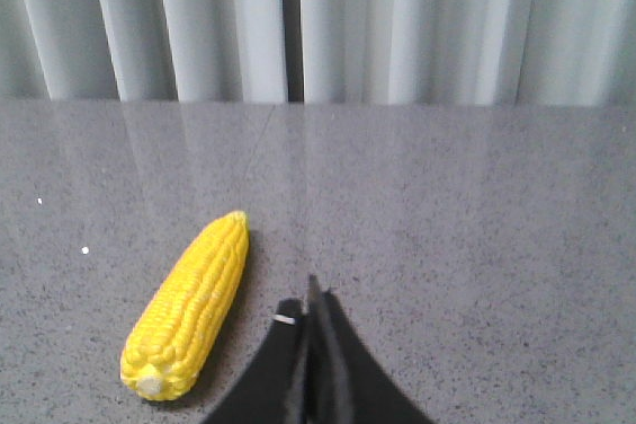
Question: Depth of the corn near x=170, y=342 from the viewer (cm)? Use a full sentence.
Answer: Seen from the camera, the corn near x=170, y=342 lies at a depth of 32.2 cm.

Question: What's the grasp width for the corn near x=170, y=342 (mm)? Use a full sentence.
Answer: Width-wise, the corn near x=170, y=342 comes in at 46 mm.

